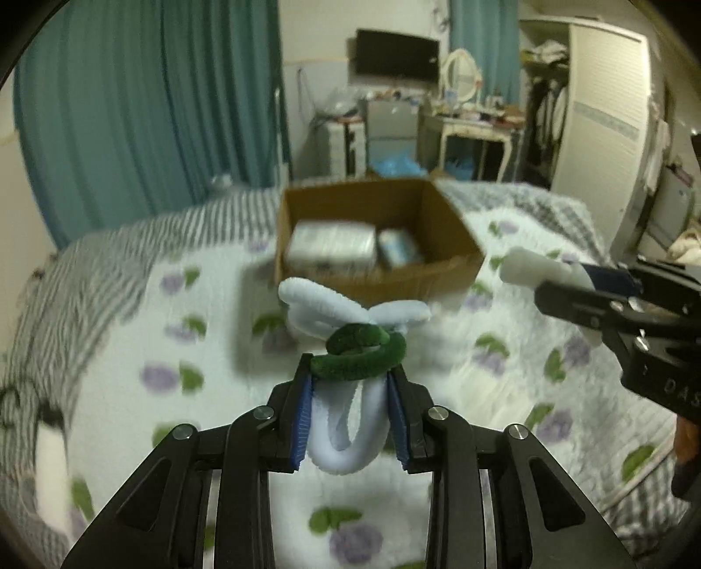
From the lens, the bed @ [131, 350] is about 22.1 centimetres away.
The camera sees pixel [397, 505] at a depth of 17.6 centimetres.
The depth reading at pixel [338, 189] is 36.5 centimetres.
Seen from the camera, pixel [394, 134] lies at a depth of 168.7 centimetres.
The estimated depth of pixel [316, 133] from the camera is 181.1 centimetres.
